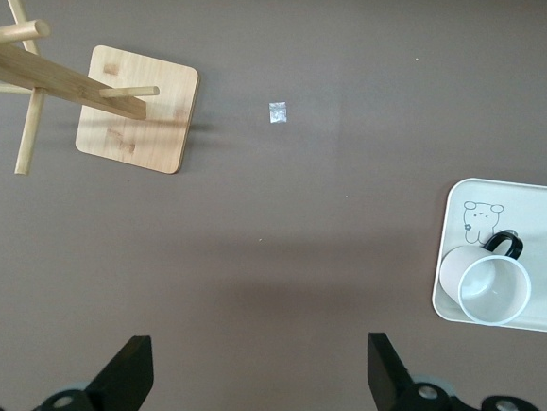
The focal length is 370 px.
I'm wondering how far the point at (133, 132) is from the point at (271, 30). I need it in cm.
Answer: Just about 25.4 cm.
Which has the lower depth value, the point at (442, 41) or the point at (21, 311)?
Answer: The point at (442, 41) is the nearer one.
Is the point at (271, 30) in excess of 70 cm from the lens? Return a boolean.
Answer: false
Estimate the real-world distance between the point at (215, 31) and the point at (349, 162). I need it in cm.
Answer: Around 27.5 cm.
